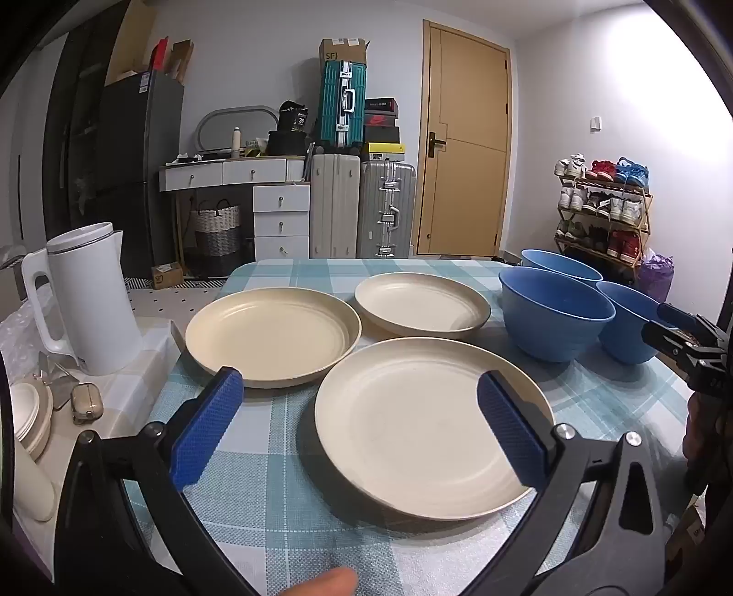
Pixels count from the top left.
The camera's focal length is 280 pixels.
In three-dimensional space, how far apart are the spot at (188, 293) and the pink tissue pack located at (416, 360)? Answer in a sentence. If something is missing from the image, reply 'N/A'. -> N/A
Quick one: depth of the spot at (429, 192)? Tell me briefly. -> 270.9 cm.
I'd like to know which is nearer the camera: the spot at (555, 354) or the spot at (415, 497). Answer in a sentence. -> It's the spot at (415, 497).
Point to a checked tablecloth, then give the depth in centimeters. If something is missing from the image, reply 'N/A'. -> (275, 458), 20.7 cm
